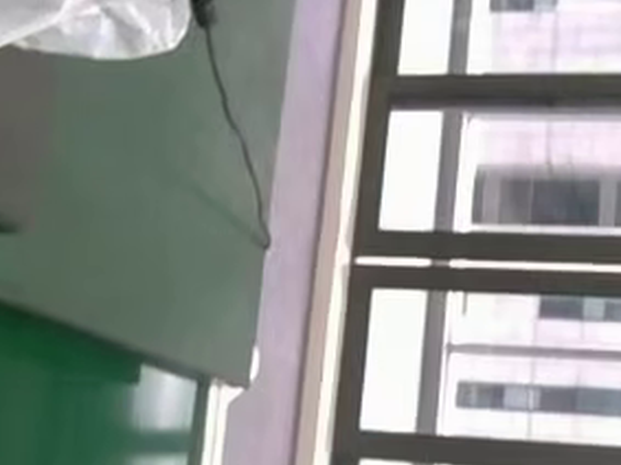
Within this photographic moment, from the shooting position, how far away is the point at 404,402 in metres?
2.828

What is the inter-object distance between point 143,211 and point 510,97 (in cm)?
258.5

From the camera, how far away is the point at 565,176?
2.900m

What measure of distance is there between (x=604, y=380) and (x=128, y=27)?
8.073 ft

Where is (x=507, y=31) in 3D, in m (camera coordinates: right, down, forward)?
(0.660, -0.661, 3.164)

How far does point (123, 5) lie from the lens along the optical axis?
0.395 metres

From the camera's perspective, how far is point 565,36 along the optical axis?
3082 mm

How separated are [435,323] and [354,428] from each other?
40.9cm

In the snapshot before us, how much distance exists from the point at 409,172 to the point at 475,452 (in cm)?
94.7

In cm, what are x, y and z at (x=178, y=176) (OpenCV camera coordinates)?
(-8.3, -3.5, 65.5)

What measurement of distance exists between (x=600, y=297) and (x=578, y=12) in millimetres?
981

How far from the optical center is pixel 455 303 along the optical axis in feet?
9.450

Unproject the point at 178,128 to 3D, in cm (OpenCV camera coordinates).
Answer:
(-8.2, -6.6, 65.1)

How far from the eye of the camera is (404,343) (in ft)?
9.500

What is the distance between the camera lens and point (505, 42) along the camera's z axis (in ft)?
10.348

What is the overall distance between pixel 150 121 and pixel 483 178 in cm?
247.2

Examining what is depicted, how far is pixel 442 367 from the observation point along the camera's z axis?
9.268 ft

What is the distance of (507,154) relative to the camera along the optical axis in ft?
9.842
